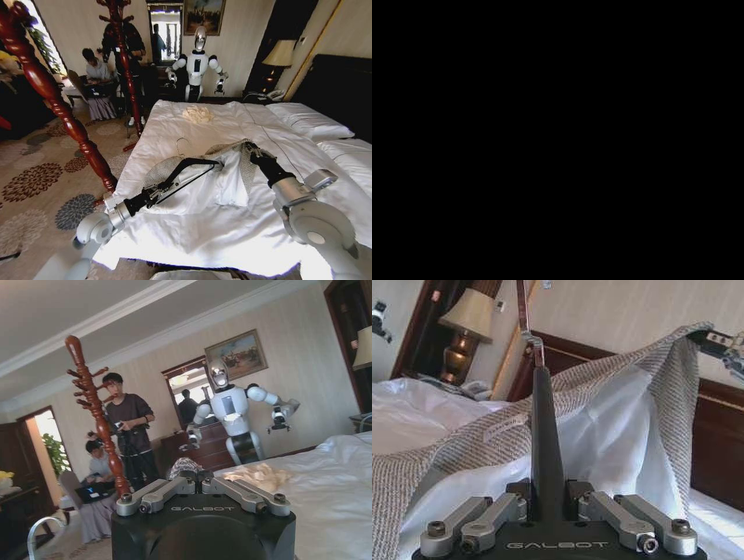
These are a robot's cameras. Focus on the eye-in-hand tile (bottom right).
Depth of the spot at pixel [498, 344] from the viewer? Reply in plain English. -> The depth is 2.85 m.
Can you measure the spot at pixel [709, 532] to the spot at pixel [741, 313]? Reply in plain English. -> Approximately 1.25 m.
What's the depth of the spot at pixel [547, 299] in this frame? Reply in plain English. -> 2.62 m from the camera.
